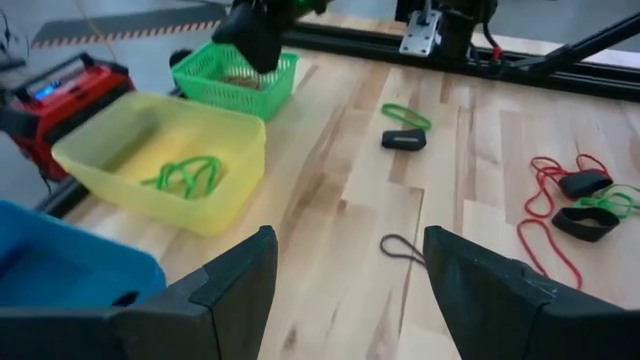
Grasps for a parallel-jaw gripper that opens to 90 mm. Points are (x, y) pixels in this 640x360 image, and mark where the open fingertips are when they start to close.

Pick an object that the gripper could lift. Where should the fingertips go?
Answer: [[557, 200], [608, 257]]

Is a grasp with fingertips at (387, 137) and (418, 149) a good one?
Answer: No

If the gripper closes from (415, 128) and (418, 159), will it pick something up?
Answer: Yes

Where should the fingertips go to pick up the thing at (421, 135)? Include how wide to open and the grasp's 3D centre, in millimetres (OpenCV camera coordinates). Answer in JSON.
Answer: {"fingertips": [[374, 140], [428, 139]], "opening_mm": 71, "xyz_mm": [102, -55, 419]}

